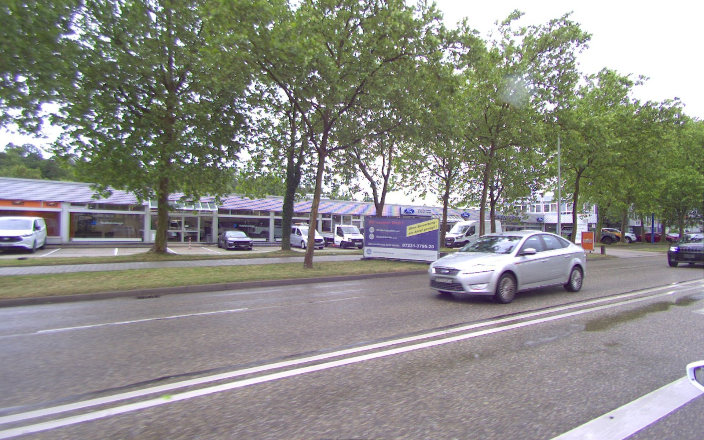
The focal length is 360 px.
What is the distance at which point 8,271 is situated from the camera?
33.8ft

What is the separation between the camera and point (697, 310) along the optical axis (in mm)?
6677

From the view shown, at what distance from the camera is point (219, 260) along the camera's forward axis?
14.5m

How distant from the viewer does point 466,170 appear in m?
31.1

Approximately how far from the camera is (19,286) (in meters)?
8.46

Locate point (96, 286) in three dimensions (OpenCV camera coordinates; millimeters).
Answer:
(-6244, 1473, 8740)

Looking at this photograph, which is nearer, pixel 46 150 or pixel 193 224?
pixel 46 150

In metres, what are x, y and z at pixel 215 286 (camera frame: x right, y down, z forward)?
(-3.79, 1.67, 9.85)

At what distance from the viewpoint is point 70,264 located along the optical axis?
487 inches

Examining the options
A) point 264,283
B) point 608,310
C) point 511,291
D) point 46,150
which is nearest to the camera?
point 608,310

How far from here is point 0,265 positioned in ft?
38.3

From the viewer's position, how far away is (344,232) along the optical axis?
30.5m

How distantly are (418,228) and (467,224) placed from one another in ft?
52.0

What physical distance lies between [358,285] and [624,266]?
12.2 m

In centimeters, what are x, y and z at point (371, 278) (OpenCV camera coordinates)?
(55, 173, 1167)

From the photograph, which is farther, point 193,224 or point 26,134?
point 193,224

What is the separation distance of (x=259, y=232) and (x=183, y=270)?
75.2 ft

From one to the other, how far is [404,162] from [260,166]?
1070cm

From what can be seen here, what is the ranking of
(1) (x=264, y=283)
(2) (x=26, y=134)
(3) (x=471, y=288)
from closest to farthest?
1. (3) (x=471, y=288)
2. (1) (x=264, y=283)
3. (2) (x=26, y=134)

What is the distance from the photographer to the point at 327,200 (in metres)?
36.5

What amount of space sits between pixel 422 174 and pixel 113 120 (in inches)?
788

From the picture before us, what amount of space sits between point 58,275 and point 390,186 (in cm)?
2137

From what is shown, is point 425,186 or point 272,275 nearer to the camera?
point 272,275
